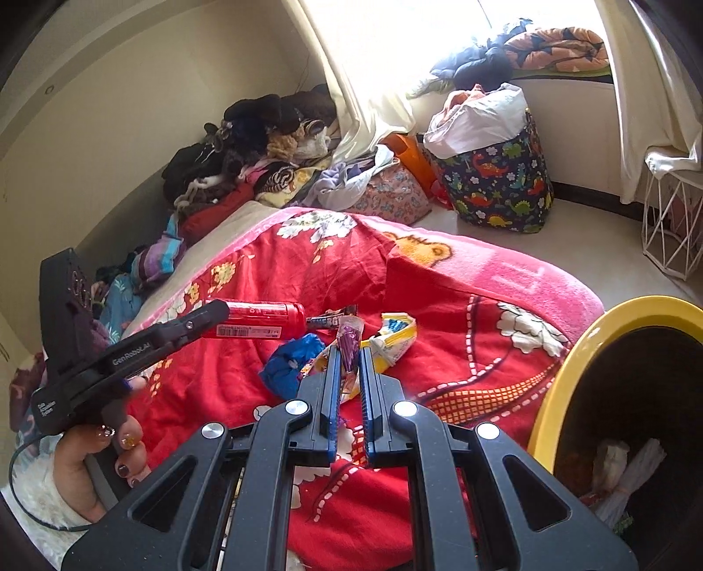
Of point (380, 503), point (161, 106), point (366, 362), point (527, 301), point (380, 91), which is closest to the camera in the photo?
point (366, 362)

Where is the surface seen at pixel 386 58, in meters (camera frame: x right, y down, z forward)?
(0.230, -1.458, 1.230)

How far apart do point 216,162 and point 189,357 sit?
1.553 meters

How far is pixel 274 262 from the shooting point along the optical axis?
1.621 feet

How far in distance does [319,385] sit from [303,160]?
176.8 centimetres

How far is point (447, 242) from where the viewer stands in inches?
14.08

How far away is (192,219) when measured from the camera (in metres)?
1.321

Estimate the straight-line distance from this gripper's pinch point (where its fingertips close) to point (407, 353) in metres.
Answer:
0.128

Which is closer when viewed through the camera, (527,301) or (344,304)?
(527,301)

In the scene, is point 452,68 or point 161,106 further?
point 161,106

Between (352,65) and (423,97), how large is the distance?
1.589 feet

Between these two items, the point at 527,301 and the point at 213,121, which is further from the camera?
the point at 213,121

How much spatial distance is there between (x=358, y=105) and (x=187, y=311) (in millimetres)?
1507

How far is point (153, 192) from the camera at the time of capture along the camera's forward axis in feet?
5.234

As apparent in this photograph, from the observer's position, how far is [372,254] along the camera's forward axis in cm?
35.8

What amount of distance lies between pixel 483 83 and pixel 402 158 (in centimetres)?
64.5

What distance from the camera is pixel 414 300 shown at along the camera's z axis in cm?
28.9

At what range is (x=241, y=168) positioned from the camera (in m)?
1.487

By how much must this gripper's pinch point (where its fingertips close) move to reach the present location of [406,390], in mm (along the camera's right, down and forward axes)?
(47, 51, 88)

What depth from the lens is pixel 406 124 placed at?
1406 mm

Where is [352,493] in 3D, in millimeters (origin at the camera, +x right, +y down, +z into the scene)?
(2, 149, 155)

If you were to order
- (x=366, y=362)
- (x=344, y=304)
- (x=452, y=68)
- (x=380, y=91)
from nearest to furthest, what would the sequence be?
(x=366, y=362), (x=344, y=304), (x=452, y=68), (x=380, y=91)

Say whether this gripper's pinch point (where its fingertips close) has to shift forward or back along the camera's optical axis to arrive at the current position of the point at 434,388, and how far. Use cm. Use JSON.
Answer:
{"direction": "forward", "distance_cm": 7.3}

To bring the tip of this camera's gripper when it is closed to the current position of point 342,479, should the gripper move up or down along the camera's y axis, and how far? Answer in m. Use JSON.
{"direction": "down", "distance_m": 0.103}

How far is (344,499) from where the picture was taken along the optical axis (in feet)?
0.506

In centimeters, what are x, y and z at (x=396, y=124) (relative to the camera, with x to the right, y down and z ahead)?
(28.6, -102.1, 143.5)

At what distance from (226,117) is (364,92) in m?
0.921
